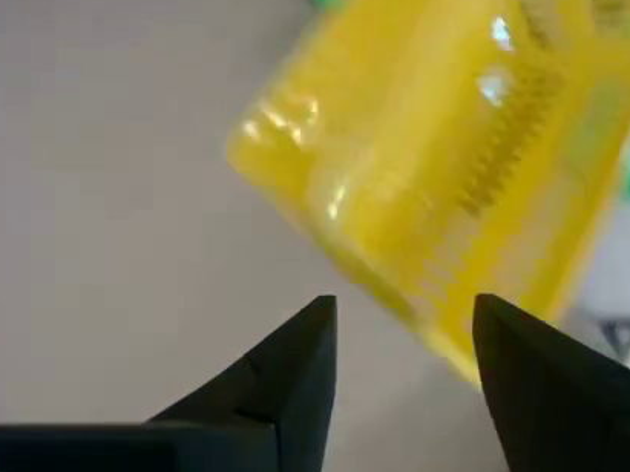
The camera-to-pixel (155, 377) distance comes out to 0.310 meters.
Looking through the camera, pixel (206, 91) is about 0.350 meters away.
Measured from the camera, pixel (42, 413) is 0.290 meters away.
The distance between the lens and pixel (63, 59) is 0.324 meters.
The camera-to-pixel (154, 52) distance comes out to 0.343 meters.
